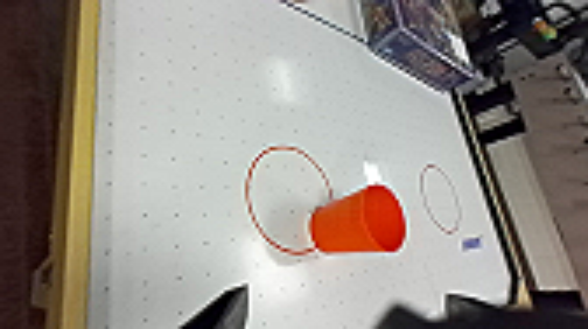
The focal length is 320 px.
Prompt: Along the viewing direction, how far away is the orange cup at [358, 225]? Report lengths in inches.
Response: 12.2 in

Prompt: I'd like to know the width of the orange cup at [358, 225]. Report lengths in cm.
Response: 5.7 cm

